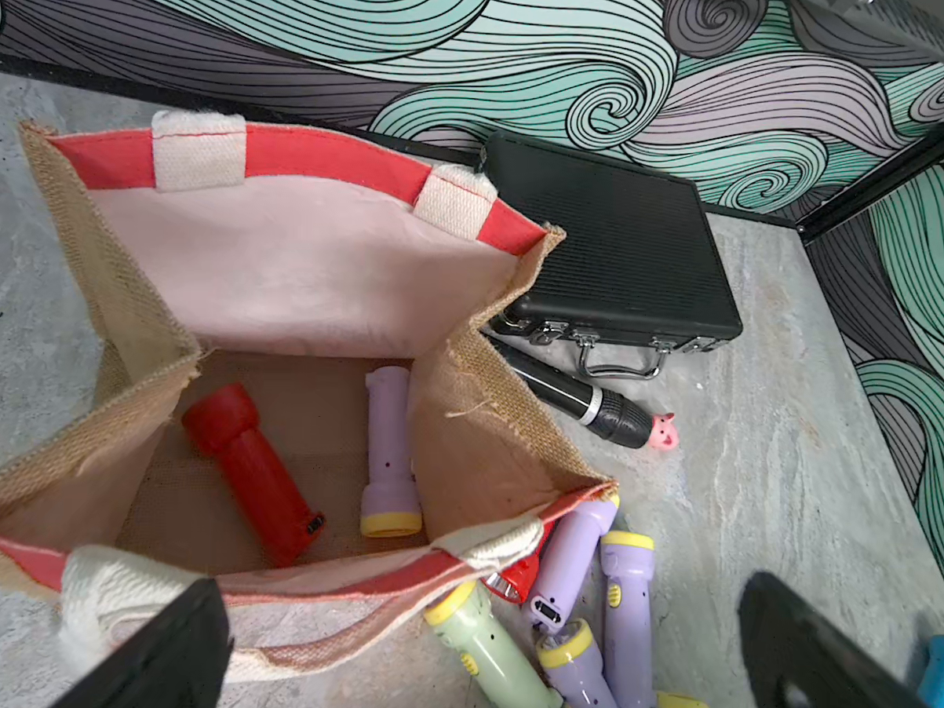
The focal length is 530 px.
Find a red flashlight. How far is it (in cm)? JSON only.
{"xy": [222, 421], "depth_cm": 36.5}
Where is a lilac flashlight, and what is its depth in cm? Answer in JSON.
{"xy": [625, 549], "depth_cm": 45.5}
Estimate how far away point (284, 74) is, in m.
0.532
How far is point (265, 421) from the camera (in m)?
0.403
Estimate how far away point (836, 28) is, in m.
0.573
